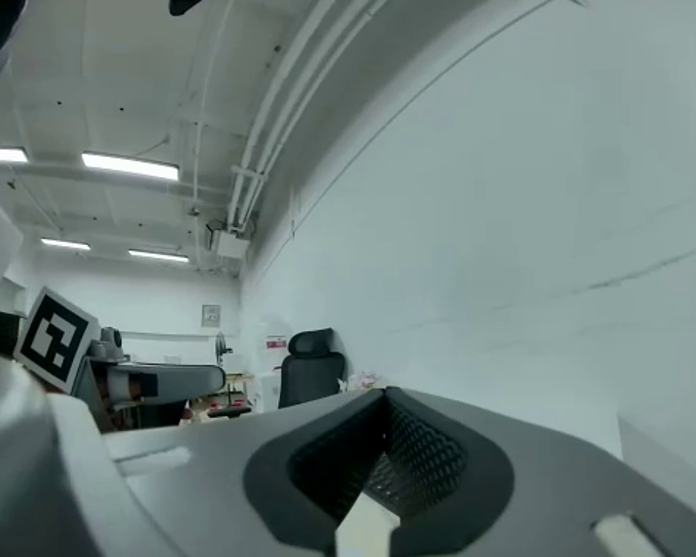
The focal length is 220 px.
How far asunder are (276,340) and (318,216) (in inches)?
40.99

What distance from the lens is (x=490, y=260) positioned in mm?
557

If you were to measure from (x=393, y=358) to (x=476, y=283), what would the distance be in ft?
1.49

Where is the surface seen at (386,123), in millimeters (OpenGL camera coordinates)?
(180, 845, -1059)

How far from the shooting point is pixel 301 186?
2070 millimetres

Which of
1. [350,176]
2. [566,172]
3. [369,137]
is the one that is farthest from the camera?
[350,176]

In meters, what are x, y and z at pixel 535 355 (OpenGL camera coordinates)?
(0.465, -0.196, -0.417)

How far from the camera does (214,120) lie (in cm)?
216.4

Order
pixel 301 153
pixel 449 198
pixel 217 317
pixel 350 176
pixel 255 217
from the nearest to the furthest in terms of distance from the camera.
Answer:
pixel 449 198 → pixel 350 176 → pixel 301 153 → pixel 255 217 → pixel 217 317

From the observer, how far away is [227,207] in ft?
10.89

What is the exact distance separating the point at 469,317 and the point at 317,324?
1.05 meters

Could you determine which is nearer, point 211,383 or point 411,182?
point 211,383

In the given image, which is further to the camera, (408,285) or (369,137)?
(369,137)

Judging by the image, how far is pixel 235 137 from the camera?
2424 mm

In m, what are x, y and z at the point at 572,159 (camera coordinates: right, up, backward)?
(0.562, 0.324, -0.356)

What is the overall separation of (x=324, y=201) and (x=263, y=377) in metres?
1.38

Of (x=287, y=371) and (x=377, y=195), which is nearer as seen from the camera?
(x=377, y=195)

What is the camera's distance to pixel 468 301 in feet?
1.99

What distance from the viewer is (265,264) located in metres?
2.93

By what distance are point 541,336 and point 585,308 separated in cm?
12.9

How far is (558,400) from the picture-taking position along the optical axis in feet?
1.12

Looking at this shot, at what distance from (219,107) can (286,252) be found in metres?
1.88

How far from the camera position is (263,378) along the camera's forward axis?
1589mm
